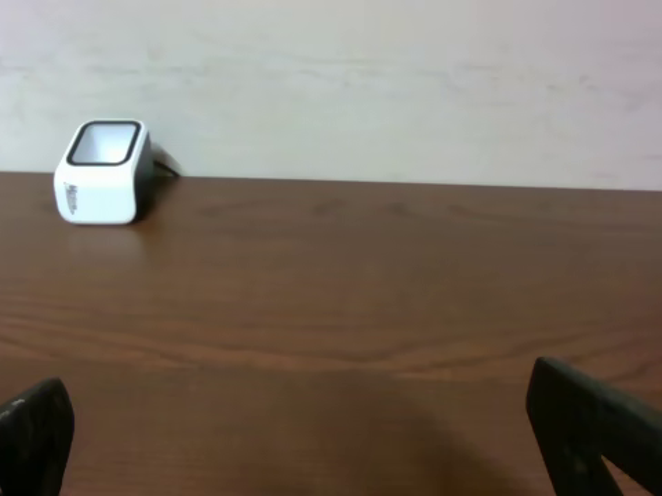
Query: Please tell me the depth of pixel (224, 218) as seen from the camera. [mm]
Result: 508 mm
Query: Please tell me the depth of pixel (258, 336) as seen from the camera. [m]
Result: 0.35 m
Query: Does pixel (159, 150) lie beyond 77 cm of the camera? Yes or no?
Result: no
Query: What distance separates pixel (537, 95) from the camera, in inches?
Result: 22 in
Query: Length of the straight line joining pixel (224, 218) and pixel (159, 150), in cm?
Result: 16 cm
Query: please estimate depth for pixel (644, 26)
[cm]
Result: 53 cm
